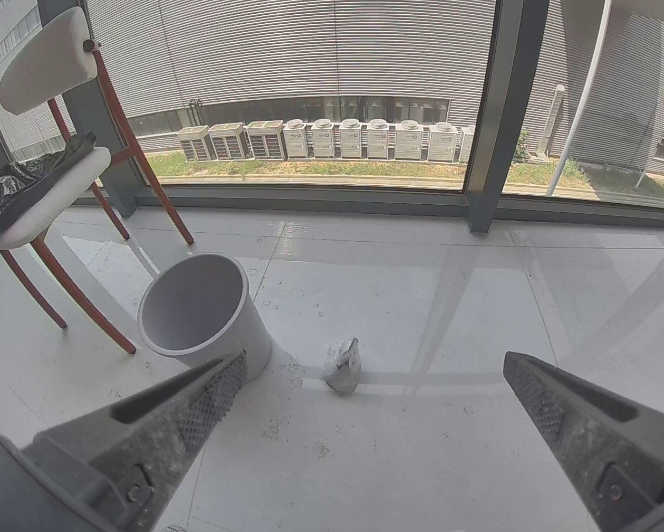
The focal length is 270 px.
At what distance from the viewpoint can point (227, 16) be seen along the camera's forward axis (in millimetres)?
585

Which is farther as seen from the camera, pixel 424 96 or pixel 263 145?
pixel 263 145

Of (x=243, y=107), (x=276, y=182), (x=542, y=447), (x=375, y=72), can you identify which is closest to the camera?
(x=542, y=447)

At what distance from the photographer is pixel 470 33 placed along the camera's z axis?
0.512 metres

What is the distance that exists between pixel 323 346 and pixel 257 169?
692 mm

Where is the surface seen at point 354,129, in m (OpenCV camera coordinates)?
(0.062, -0.433, 0.804)

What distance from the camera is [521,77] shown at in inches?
17.70

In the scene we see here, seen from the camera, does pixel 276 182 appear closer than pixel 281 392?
No

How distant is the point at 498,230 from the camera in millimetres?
830

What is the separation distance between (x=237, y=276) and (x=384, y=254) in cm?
45.0

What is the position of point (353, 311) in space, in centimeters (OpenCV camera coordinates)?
(5.4, 11.7, 71.0)

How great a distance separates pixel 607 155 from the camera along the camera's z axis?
631 millimetres

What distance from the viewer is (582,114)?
56.2cm

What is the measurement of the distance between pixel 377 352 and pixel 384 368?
4.0cm

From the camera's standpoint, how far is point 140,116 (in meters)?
0.883

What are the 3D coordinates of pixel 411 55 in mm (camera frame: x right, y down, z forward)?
(206, -577, 599)

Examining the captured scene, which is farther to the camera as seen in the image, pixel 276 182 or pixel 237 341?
pixel 276 182

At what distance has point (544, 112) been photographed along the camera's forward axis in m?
0.601

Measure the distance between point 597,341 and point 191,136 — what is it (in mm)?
1478

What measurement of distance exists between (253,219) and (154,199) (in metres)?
0.510

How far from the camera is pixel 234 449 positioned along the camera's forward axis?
0.522m

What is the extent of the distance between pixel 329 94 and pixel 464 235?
2.056ft

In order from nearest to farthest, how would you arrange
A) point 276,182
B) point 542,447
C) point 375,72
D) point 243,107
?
point 542,447 < point 375,72 < point 243,107 < point 276,182
